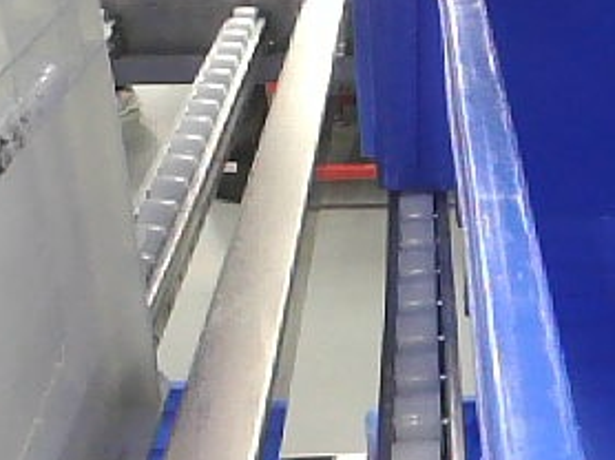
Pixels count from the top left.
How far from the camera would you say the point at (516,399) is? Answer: Around 209 mm
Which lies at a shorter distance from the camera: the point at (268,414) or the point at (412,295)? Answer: The point at (268,414)
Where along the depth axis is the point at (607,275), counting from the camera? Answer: Around 588 mm
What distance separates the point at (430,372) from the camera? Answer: Around 526 mm
